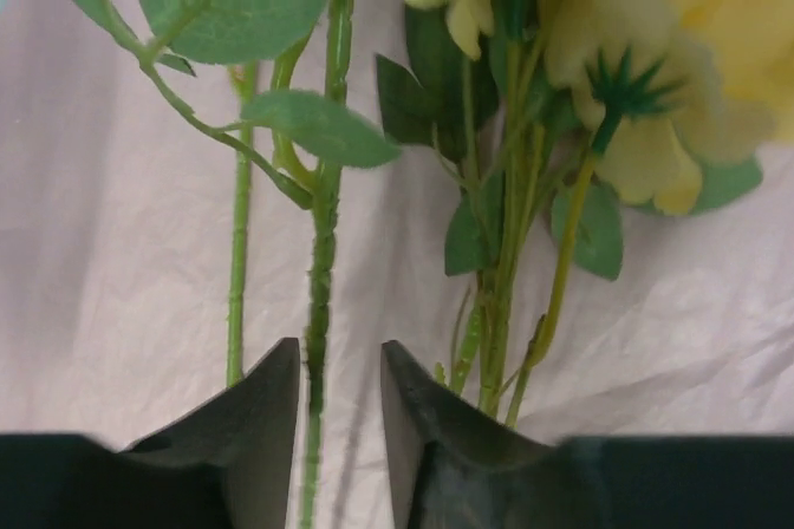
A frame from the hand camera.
The separation between the fingertips and the yellow bloom at (x=753, y=64) measures 118 mm.
The separation between the fingertips and the thin green stem at (x=235, y=298) measures 80 mm.
